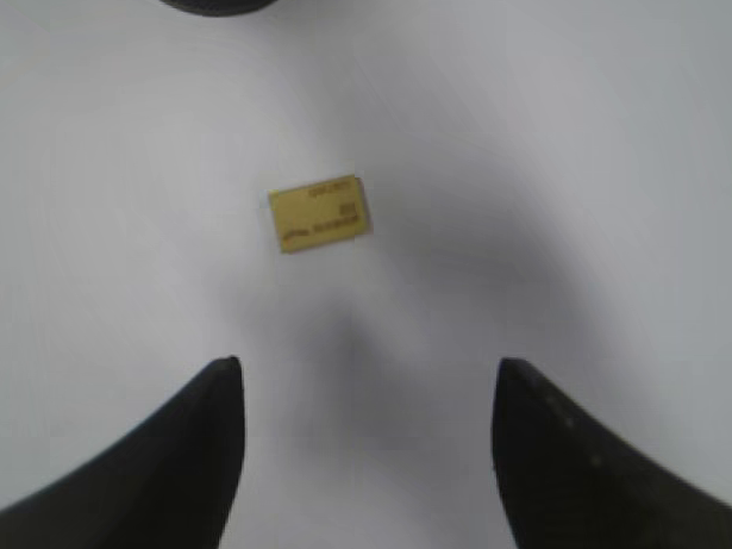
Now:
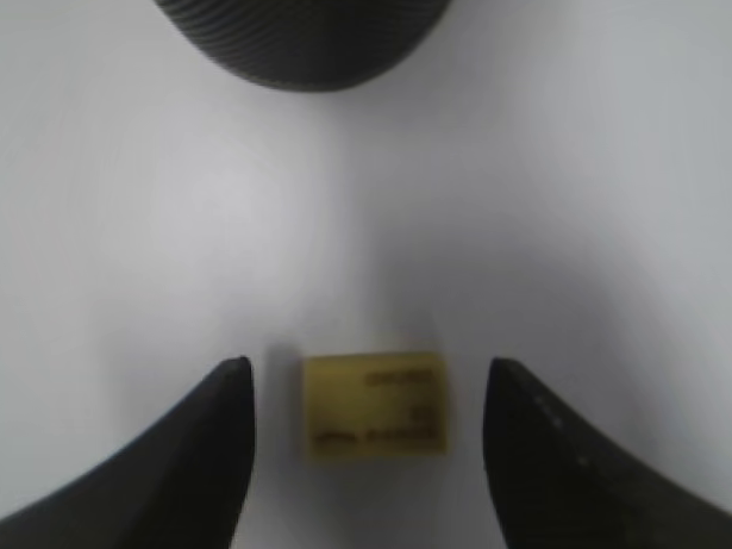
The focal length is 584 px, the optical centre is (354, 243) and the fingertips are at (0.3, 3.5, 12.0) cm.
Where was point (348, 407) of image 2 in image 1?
[301, 213]
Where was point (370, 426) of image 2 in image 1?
[316, 222]
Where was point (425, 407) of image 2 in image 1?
[349, 204]
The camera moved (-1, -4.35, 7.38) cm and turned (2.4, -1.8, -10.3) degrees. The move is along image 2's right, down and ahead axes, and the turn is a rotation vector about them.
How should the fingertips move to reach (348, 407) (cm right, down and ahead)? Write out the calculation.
In image 1: (301, 213)
Lens distortion: small
Without the rotation = (301, 213) rotated by (-2.4, 1.8, 10.3) degrees = (323, 230)
Parallax in y = 230 − 407 = -177 px
Pixels from centre = 230 − 243 = -13 px
Depth = (focal length × move down − pixels from centre × move ahead) ÷ parallax = (584 × (-4.35) − (-13) × 7.38) ÷ (-177) = (-2540.4 − (-95.94)) ÷ (-177) = -2444.46 ÷ (-177) = 13.8 cm
Right of the camera = (x − centre x) × depth ÷ focal length = (348 − 354) × 13.8 ÷ 584 = -0.1 cm
Down from the camera = (y − centre y) × depth ÷ focal length = (407 − 243) × 13.8 ÷ 584 = 3.9 cm
From the fingertips = (right, down, depth) − fingertips = (-0.1, 3.9, 13.8) − (0.3, 3.5, 12.0) = (-0.4, 0.4, 1.8) cm
Between the fingers? no
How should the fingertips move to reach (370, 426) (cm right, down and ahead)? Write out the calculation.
In image 1: (316, 222)
Lens distortion: small
Without the rotation = (316, 222) rotated by (-2.4, 1.8, 10.3) degrees = (336, 242)
Parallax in y = 242 − 426 = -184 px
Pixels from centre = 242 − 243 = -1 px
Depth = (focal length × move down − pixels from centre × move ahead) ÷ parallax = (584 × (-4.35) − (-1) × 7.38) ÷ (-184) = (-2540.4 − (-7.38)) ÷ (-184) = -2533.02 ÷ (-184) = 13.8 cm
Right of the camera = (x − centre x) × depth ÷ focal length = (370 − 354) × 13.8 ÷ 584 = 0.4 cm
Down from the camera = (y − centre y) × depth ÷ focal length = (426 − 243) × 13.8 ÷ 584 = 4.3 cm
From the fingertips = (right, down, depth) − fingertips = (0.4, 4.3, 13.8) − (0.3, 3.5, 12.0) = (0.1, 0.8, 1.8) cm
Between the fingers? maybe
